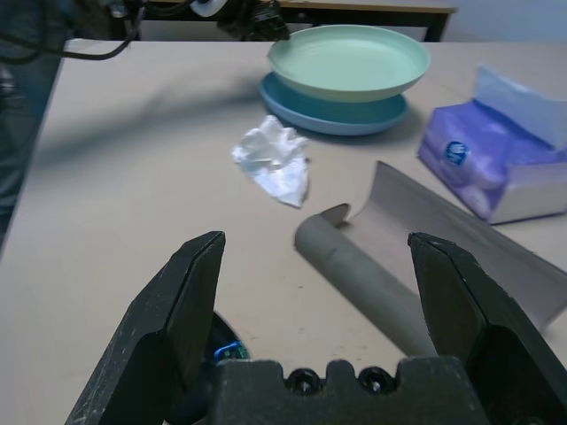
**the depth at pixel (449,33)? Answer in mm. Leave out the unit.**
1708

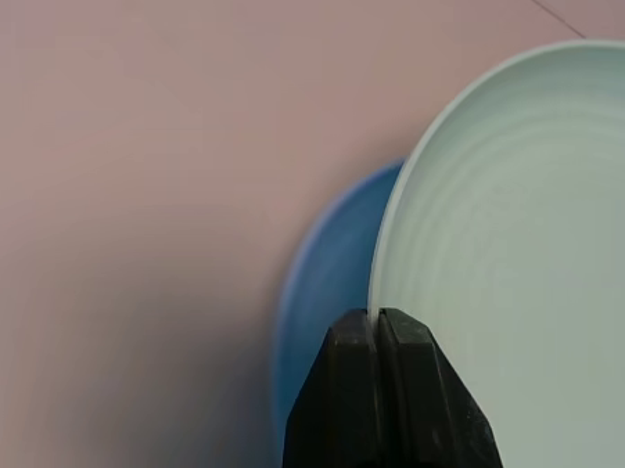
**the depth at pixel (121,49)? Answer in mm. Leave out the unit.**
221

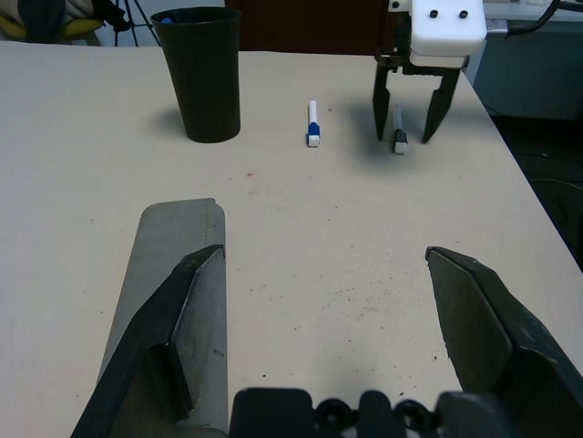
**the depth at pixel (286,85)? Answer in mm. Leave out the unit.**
508

